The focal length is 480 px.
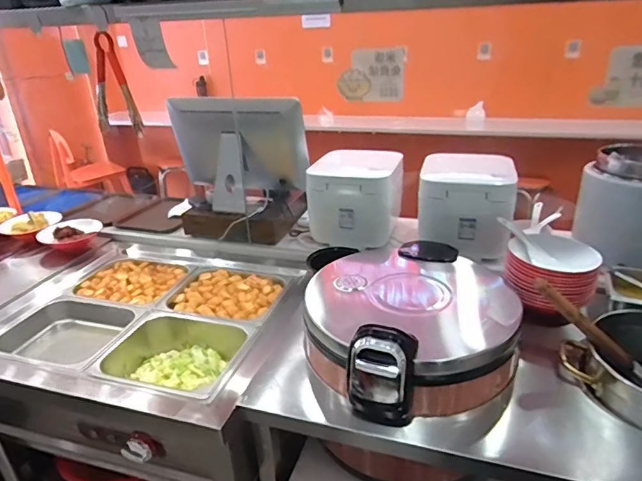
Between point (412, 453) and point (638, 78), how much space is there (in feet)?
3.430

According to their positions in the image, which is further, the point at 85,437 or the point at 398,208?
the point at 398,208

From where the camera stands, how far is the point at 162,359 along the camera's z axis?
126.1cm

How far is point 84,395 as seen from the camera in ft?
3.325

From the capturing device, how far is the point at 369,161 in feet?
5.367

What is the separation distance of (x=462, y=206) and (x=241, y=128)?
2.510 feet

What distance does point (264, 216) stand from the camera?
5.642 feet

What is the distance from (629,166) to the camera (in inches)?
52.61

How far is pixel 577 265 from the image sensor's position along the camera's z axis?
46.31 inches

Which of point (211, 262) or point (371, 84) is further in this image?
point (211, 262)

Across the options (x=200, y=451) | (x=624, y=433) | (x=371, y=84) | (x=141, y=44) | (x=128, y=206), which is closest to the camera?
(x=624, y=433)

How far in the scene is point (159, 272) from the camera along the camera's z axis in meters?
1.553

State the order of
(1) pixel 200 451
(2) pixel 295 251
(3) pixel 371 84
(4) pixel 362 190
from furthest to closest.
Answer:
1. (2) pixel 295 251
2. (4) pixel 362 190
3. (3) pixel 371 84
4. (1) pixel 200 451

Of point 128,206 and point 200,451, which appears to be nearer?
point 200,451

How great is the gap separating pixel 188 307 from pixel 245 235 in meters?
0.386

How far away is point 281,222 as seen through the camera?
1.650 meters

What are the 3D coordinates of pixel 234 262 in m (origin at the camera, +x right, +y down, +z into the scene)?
(-0.299, 0.077, 1.655)

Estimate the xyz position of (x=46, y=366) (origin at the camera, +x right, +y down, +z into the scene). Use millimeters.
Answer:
(-637, 292, 1108)

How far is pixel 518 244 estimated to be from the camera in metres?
1.224

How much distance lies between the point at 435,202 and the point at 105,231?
114.6 cm

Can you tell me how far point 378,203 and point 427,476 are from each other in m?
0.775

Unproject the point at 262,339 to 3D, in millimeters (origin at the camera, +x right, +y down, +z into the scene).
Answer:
(-144, 245, 1173)

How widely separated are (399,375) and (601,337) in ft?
1.448
